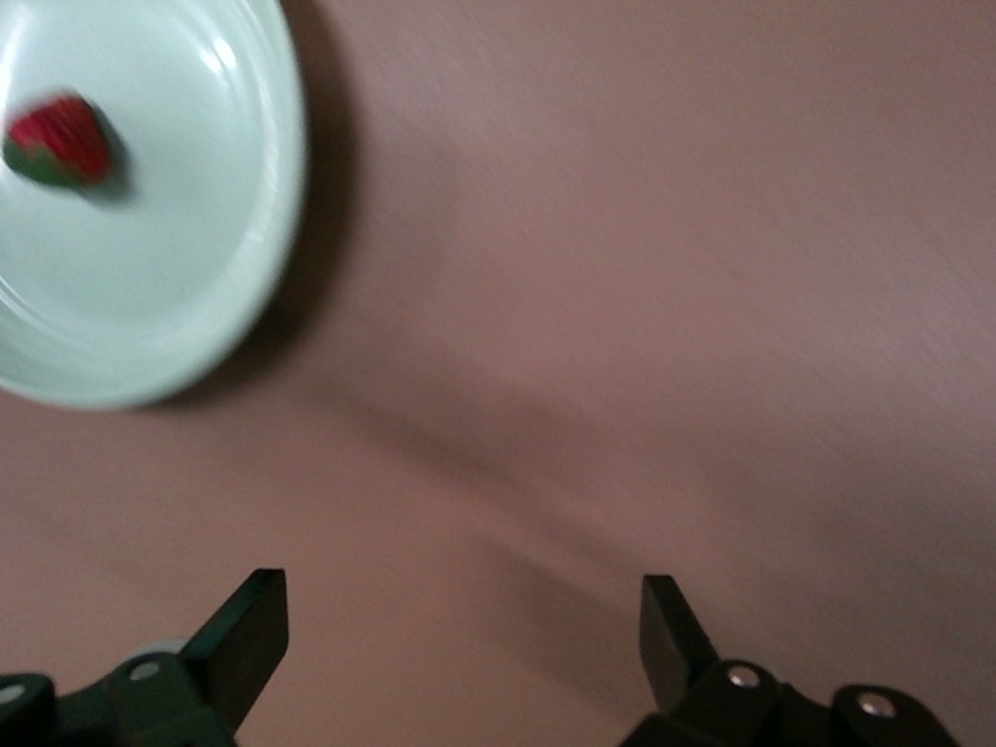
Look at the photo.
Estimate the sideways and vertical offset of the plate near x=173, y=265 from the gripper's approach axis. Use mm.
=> left: 117 mm and up: 100 mm
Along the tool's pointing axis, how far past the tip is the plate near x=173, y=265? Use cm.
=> 7.6 cm
